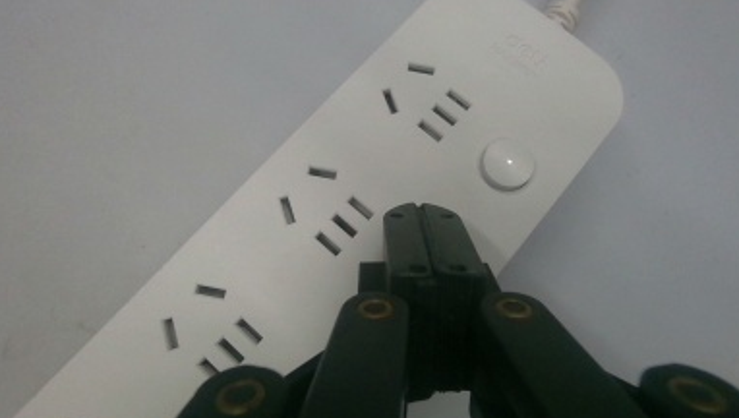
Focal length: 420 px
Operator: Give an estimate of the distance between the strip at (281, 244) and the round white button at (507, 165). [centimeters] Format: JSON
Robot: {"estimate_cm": 6.4}
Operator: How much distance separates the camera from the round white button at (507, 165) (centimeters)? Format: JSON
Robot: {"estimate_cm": 11.4}
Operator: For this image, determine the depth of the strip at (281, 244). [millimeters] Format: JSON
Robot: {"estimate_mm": 110}
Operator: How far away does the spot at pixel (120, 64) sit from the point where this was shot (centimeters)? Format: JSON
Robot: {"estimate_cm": 15.7}
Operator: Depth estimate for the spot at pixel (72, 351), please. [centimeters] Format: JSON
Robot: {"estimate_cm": 13.2}
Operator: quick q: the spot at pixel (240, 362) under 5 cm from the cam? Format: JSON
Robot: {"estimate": false}
